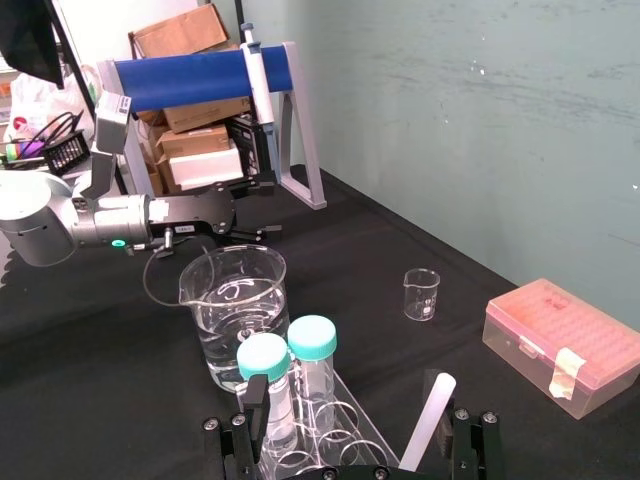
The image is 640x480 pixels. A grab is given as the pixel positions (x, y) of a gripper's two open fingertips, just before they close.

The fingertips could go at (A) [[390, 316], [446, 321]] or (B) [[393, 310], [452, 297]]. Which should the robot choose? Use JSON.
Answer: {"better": "B", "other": "misses"}

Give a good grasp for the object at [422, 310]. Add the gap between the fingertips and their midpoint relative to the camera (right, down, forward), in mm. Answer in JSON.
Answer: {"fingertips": [[394, 294], [446, 300]], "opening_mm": 60, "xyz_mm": [114, 61, 464]}

